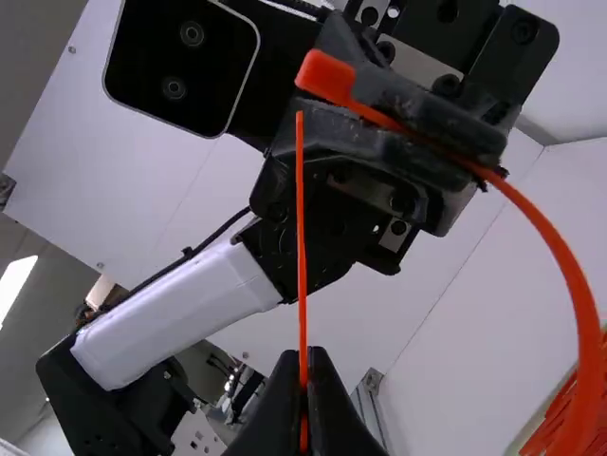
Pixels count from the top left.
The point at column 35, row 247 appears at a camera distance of 2679 millimeters.
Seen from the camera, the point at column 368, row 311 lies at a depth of 846 millimeters.
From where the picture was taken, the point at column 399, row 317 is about 845 millimeters away.
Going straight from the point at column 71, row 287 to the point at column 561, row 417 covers 3319 millimeters.
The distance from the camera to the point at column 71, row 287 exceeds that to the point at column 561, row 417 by 2524 millimeters.
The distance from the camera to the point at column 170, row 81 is 121 millimeters.
